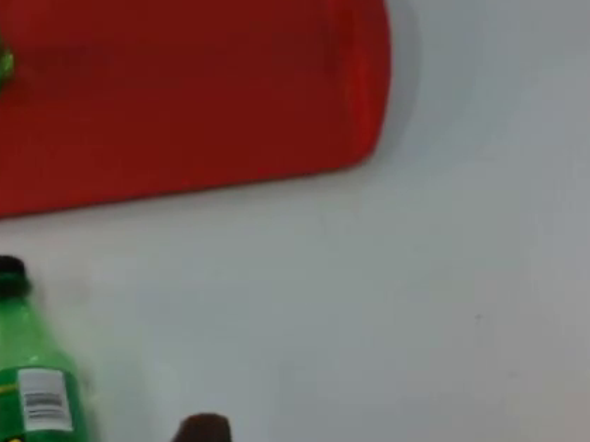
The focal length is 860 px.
Compute the depth of the spot at pixel (x=148, y=389) in camera coordinates. No need to be exact. Answer: 0.46 m
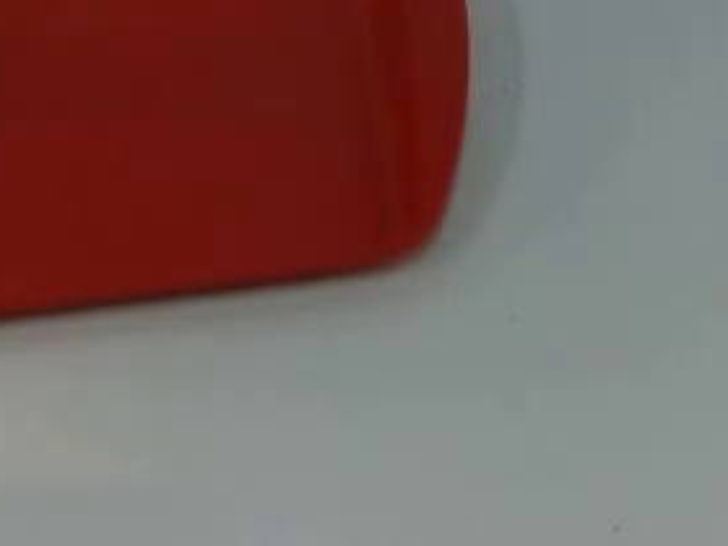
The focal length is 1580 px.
Compute the depth of the spot at pixel (x=461, y=464) in camera coordinates. No need to be exact. Answer: 0.47 m
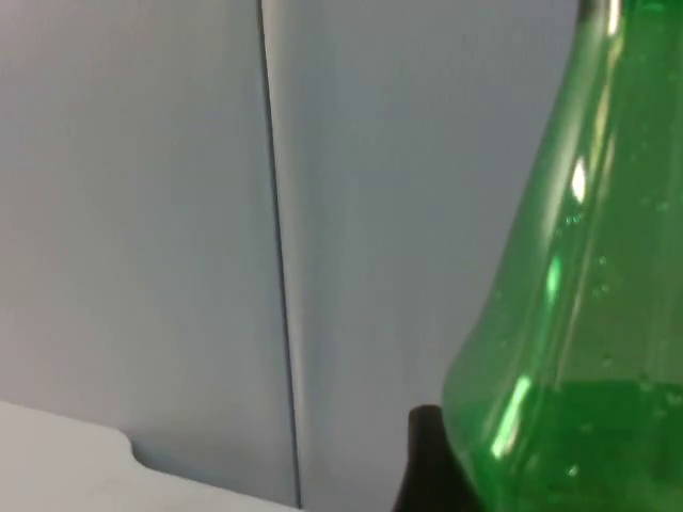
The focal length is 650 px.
Compute the depth of the spot at pixel (x=254, y=195) in camera coordinates. No need to be exact. Answer: 0.33 m
